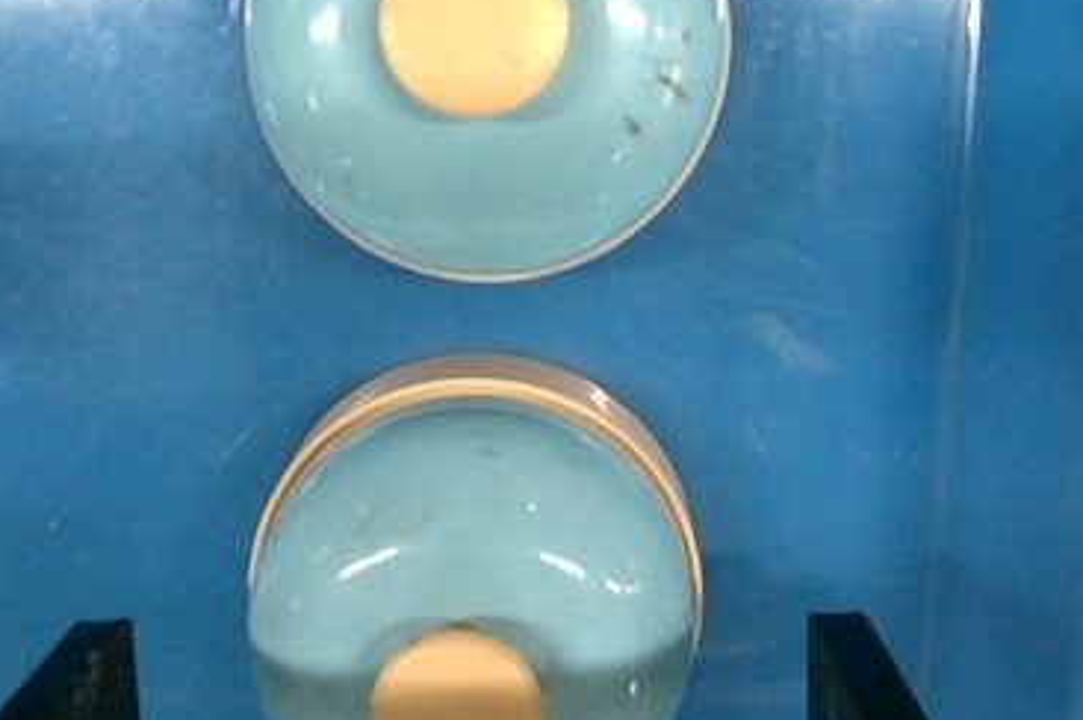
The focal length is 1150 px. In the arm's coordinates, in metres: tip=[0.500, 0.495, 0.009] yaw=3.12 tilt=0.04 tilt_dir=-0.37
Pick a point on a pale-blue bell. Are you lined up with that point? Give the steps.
Pale-blue bell: pixel (473, 624)
Where the gripper would land: (472, 635)
Offset right in the picture ≈ 0.004 m
Offset up in the picture ≈ 0.016 m
Picture right, in the arm's axes = (cos(yaw), sin(yaw)) = (cos(3.12), sin(3.12)) = (-1.000, 0.022)
Picture up, in the arm's axes = (-sin(yaw), cos(yaw)) = (-0.022, -1.000)
Move = offset right · picture right + offset up · picture up = 0.004 · (-1.000, 0.022) + 0.016 · (-0.022, -1.000) = (-0.004, -0.016) m
Goal = tip + move = (0.500, 0.495) + (-0.004, -0.016) = (0.496, 0.479) m
Length of the move = √((-0.004)² + (-0.016)²) = 0.016 m
Lined up (within 0.02 m)? 0.016 < 0.02, so yes
